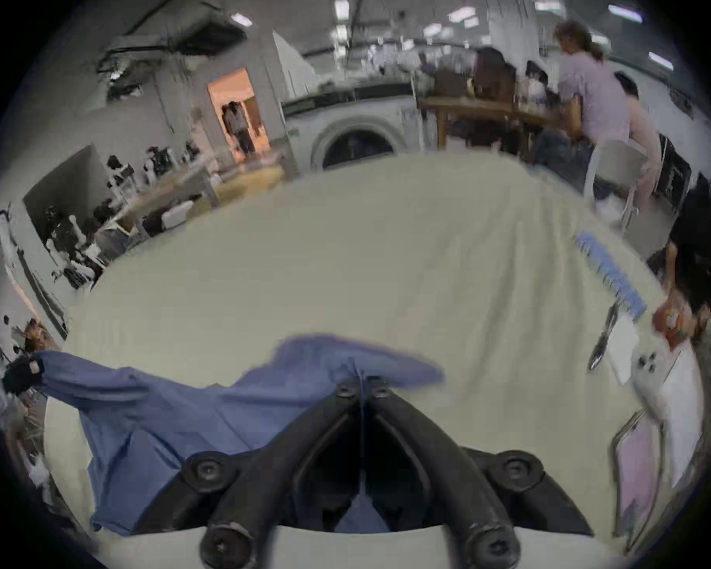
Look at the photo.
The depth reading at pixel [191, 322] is 301 mm.
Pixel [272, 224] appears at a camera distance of 466 mm.
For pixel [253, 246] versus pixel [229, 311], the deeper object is pixel [253, 246].
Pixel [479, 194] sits 405 mm from the camera.
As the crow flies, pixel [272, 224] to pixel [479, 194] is 463 mm.
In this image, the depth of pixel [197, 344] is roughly 267 mm.
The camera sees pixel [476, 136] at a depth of 1261 mm.
